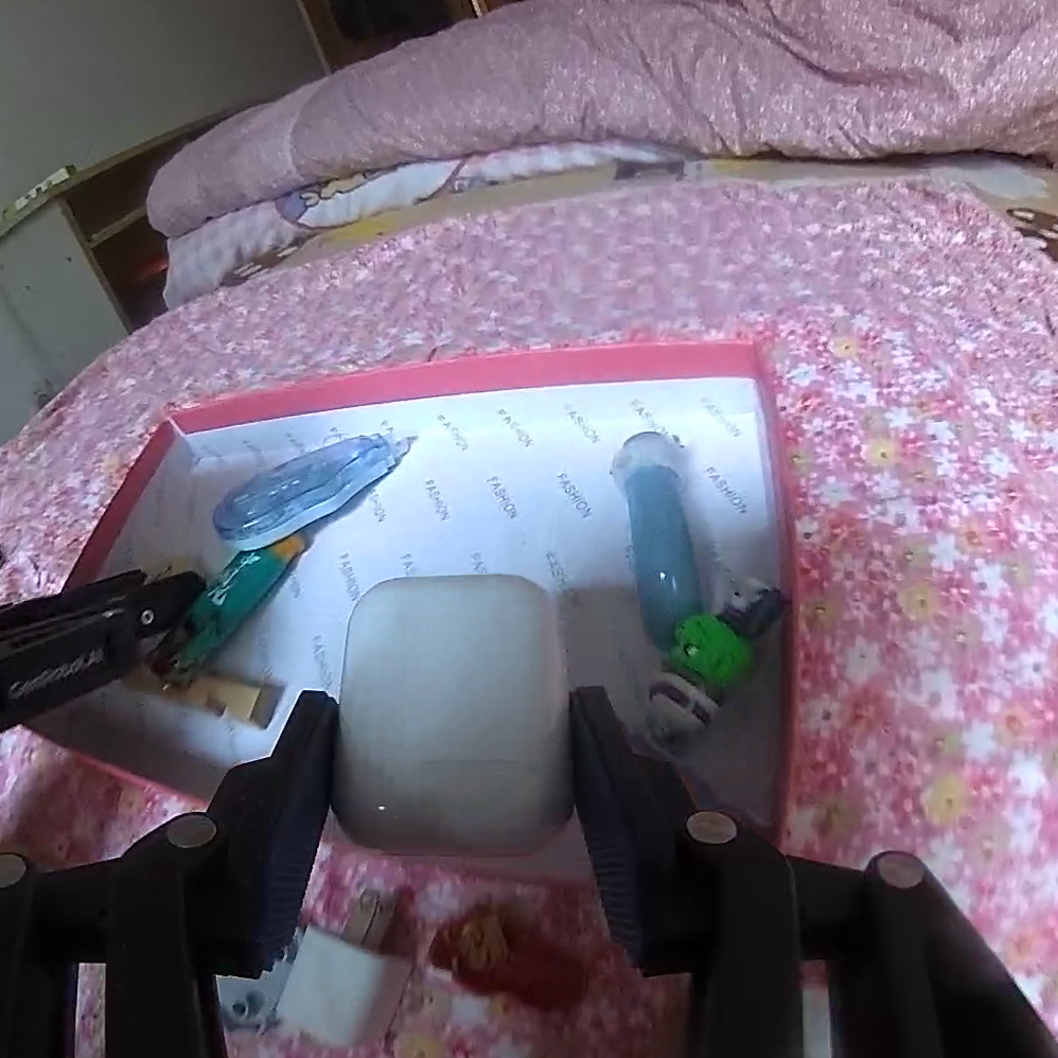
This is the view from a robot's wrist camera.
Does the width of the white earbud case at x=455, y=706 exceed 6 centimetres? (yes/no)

no

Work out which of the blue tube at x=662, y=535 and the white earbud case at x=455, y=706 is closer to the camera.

The white earbud case, I think.

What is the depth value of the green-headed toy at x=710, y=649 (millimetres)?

154 millimetres or so.

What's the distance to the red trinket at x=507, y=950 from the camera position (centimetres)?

That's 13.9 centimetres.

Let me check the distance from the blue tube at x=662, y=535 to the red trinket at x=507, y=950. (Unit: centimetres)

About 11.9 centimetres, straight-line.

